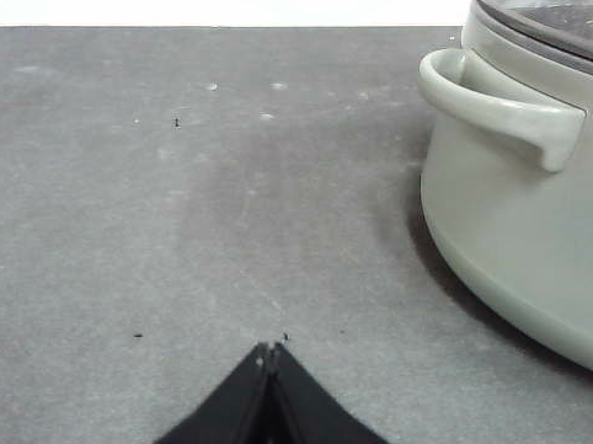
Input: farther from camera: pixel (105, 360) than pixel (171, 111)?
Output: no
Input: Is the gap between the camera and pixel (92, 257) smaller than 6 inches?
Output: no
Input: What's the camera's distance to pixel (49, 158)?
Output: around 16 inches
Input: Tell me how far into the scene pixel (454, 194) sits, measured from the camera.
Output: around 11 inches
